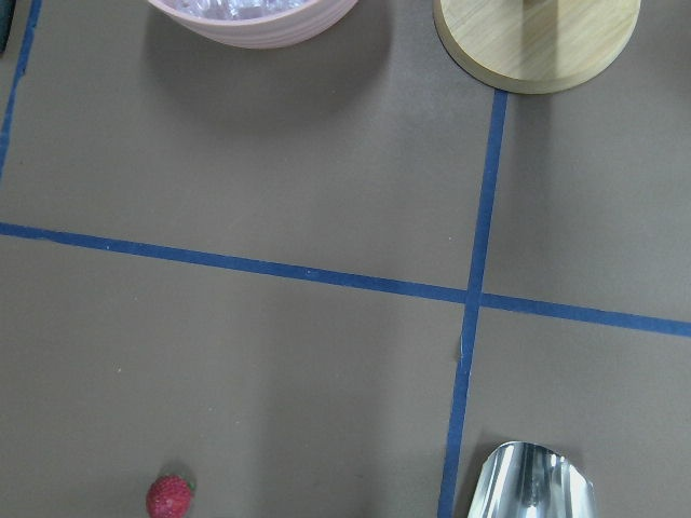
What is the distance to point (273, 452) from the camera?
0.37 m

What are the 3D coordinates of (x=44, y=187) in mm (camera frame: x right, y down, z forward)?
(-248, -58, 410)

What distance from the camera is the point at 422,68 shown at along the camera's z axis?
0.38 m

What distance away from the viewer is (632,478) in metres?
0.34

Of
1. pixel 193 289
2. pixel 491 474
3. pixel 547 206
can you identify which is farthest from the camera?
pixel 193 289

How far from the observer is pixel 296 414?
36.7 centimetres

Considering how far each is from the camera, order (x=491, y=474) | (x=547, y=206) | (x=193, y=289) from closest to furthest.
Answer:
(x=491, y=474) → (x=547, y=206) → (x=193, y=289)

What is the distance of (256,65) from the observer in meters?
0.40

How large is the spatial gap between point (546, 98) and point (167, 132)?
29.5 cm

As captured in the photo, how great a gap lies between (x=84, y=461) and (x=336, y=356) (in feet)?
0.69

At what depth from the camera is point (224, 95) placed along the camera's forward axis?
40.0 cm

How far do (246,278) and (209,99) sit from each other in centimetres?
14.8

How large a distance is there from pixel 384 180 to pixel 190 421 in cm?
23.3

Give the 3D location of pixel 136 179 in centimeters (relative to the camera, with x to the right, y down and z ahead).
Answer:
(-16.9, -6.2, 40.1)

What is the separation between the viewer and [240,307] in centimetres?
38.0

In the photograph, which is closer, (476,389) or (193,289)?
(476,389)

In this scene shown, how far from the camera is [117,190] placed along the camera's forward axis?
0.40m

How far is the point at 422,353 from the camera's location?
36.1 cm

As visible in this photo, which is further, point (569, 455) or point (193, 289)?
point (193, 289)

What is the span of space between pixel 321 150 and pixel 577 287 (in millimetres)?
213

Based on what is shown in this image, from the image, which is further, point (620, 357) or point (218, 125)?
point (218, 125)

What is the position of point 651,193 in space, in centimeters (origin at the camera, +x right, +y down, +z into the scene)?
(21.7, -4.5, 35.5)

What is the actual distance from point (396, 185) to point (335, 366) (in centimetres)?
14.3
